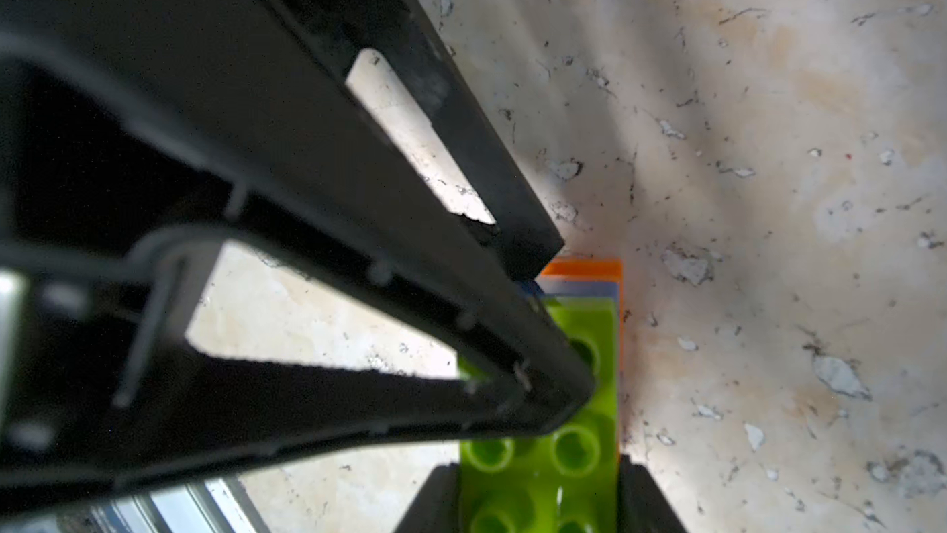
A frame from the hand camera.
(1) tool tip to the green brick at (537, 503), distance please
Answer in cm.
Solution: 0.5 centimetres
